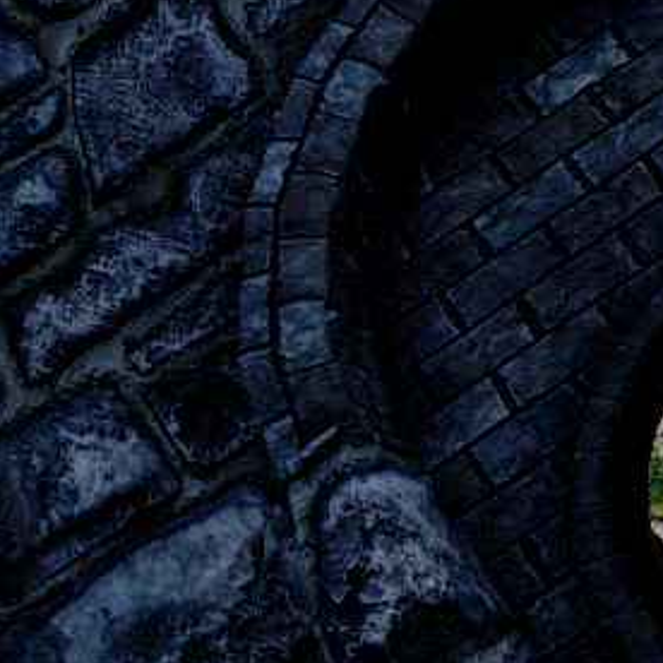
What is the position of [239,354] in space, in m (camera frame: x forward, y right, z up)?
(2.55, -0.27, -0.07)

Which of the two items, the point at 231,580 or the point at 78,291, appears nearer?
the point at 231,580

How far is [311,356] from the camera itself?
8.10ft

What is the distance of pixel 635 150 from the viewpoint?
9.27 feet

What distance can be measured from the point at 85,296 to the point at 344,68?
120 centimetres

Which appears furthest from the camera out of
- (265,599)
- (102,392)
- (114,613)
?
(102,392)

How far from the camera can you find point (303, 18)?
2.90m

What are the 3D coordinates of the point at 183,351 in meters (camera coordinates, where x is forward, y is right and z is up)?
(2.73, -0.46, -0.07)

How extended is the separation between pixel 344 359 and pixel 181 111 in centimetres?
116

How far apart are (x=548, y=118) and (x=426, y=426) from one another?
1.32 m

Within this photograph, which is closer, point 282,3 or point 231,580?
point 231,580

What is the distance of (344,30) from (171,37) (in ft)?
2.40

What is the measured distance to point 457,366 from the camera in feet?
9.45

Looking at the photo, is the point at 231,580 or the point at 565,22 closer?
the point at 231,580

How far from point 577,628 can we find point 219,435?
4.45 ft

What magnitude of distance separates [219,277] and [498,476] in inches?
47.2

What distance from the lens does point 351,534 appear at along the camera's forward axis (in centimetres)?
217

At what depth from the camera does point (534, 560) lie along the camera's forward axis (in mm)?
2612

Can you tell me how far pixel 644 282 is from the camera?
106 inches

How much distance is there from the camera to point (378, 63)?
2.63 meters

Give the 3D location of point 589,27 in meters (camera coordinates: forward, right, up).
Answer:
(3.02, 1.07, 1.26)

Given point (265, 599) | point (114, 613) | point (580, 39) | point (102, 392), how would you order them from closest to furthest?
point (265, 599) < point (114, 613) < point (102, 392) < point (580, 39)

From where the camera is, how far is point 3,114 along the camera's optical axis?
10.7ft
